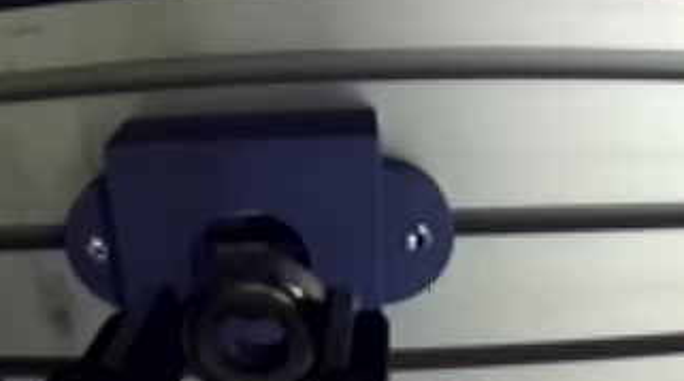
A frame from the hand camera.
Guess how far the spot at pixel x=489, y=3 is from the lens. No need to be exact. Say it as you would aloud.
Answer: Two hundred twenty-six millimetres
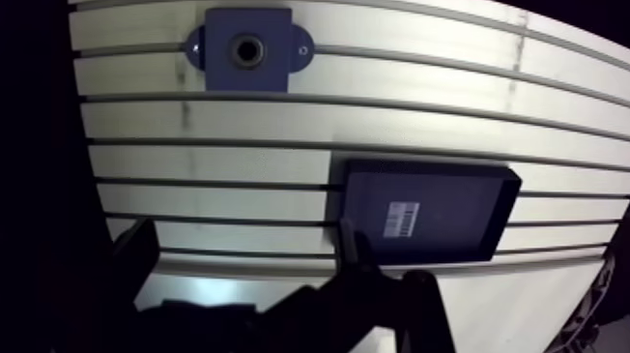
Guess how far the spot at pixel x=164, y=292 is from the lens. No need to be exact. Say it as you would aloud.
Answer: Four hundred sixty millimetres
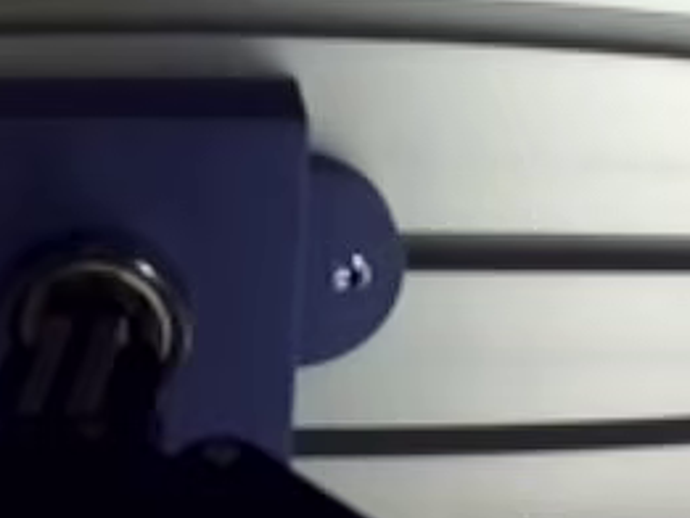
Guess how far the spot at pixel x=305, y=210 is from the lens. No need to be exact. Say it as you would aloud.
Answer: One hundred eighty millimetres
